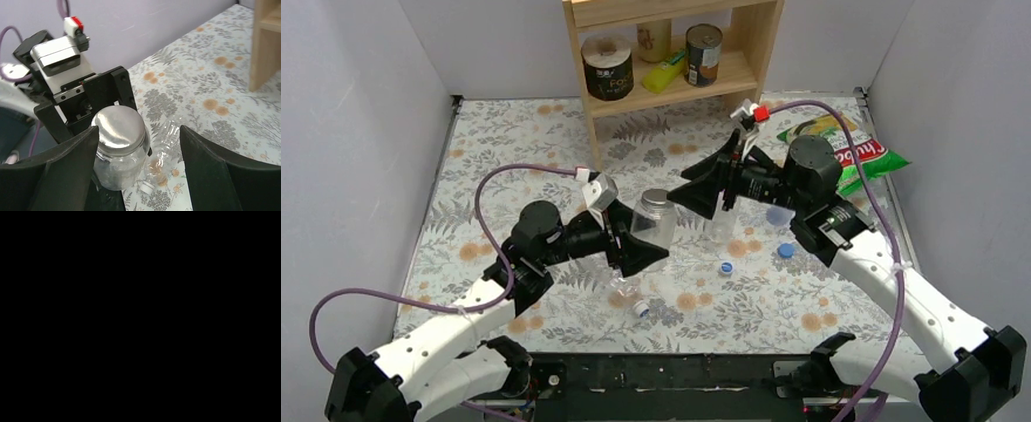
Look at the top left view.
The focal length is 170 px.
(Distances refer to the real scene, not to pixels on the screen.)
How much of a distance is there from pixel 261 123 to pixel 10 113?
3.019 ft

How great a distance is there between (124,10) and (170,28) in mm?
221

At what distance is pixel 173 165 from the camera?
1.470ft

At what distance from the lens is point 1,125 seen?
28.37 inches

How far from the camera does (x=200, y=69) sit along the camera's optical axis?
0.599 metres

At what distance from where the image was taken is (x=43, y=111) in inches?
7.68

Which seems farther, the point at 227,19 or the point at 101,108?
the point at 227,19

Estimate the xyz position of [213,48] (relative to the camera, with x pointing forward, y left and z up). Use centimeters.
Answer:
(63.1, -26.7, 21.7)

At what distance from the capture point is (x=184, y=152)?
0.133 m

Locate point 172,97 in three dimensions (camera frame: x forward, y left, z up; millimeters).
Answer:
(580, -106, 34)

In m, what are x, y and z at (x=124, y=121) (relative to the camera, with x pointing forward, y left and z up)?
(0.171, 0.016, -0.014)

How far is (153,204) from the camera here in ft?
1.363

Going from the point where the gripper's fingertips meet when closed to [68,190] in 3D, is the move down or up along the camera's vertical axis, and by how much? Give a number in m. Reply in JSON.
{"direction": "down", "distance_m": 0.023}

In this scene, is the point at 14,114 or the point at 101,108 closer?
the point at 101,108

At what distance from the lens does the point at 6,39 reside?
569 mm

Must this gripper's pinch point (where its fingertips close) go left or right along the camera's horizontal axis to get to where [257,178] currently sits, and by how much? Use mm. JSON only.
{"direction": "right", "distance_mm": 36}

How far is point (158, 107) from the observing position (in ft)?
1.908

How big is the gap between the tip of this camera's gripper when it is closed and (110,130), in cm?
3.0

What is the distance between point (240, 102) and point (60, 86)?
1.482 ft

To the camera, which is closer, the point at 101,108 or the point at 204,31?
the point at 101,108

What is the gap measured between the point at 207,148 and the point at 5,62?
754 millimetres

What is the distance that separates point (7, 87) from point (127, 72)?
32.1cm

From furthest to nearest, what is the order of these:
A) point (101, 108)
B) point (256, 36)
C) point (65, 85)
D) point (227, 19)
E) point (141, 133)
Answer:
point (227, 19) > point (256, 36) > point (101, 108) > point (65, 85) > point (141, 133)

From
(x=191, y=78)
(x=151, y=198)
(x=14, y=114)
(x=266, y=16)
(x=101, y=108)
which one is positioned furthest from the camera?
(x=14, y=114)

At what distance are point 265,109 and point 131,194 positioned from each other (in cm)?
40.6

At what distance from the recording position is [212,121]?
0.472 meters

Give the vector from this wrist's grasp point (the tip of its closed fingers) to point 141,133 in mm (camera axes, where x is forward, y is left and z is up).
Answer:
(19, -2, -6)
